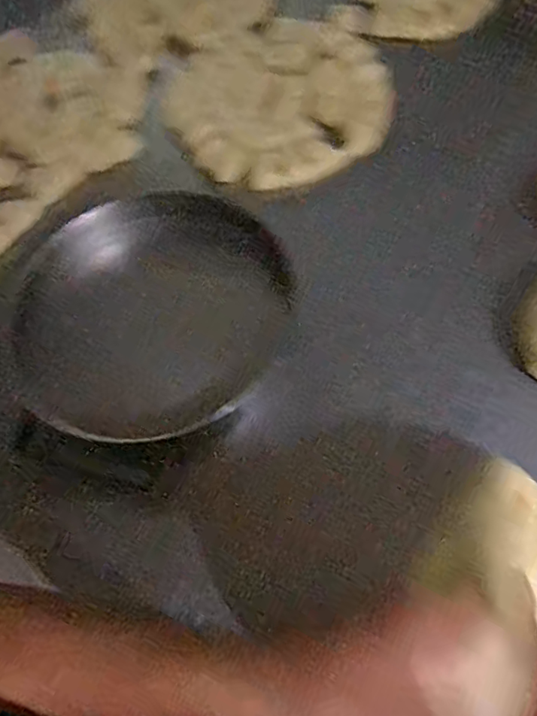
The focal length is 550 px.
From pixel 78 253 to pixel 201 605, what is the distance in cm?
42.7

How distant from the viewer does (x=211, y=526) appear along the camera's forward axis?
0.544 m

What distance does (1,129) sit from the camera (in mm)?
823

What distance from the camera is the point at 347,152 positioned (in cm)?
72.5

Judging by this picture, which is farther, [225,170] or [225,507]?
[225,170]

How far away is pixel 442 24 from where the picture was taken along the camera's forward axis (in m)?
0.827

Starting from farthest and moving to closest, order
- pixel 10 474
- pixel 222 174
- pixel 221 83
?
pixel 221 83 > pixel 222 174 > pixel 10 474

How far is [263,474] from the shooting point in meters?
0.558

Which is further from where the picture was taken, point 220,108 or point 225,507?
point 220,108

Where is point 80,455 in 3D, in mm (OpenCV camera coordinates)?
(-184, 96, 540)

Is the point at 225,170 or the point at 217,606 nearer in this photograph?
the point at 217,606

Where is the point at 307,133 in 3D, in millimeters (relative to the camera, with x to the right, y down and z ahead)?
(53, -306, 750)

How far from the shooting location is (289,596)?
516 mm

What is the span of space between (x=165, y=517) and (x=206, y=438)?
87mm

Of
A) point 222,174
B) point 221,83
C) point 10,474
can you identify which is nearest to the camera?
point 10,474

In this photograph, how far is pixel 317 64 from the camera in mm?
802

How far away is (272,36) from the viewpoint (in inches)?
32.98

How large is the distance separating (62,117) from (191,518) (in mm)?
592

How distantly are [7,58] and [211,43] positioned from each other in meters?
0.313

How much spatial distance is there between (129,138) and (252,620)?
0.633 m

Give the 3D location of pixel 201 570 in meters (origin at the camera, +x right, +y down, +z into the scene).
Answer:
(-0.064, 0.204, 0.528)

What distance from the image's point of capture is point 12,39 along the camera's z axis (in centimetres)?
85.6

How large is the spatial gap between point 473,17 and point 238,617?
876mm
